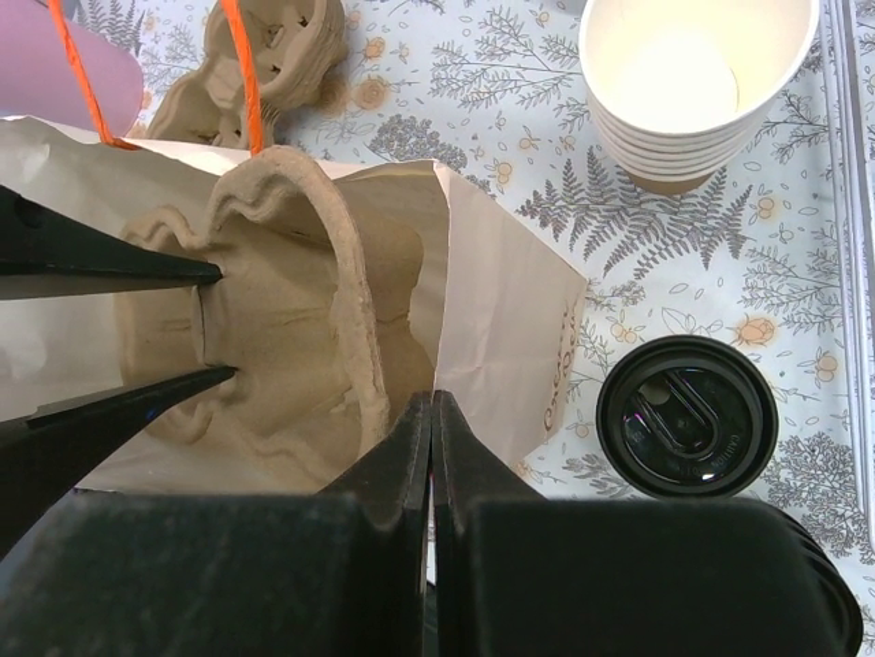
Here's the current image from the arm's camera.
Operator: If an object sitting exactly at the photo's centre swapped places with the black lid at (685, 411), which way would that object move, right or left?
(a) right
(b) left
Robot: a
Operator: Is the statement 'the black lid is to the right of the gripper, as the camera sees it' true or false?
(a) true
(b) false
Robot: a
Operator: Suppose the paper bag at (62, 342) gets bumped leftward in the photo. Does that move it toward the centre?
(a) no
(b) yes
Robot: a
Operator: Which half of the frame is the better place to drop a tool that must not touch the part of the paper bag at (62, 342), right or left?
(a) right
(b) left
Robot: a
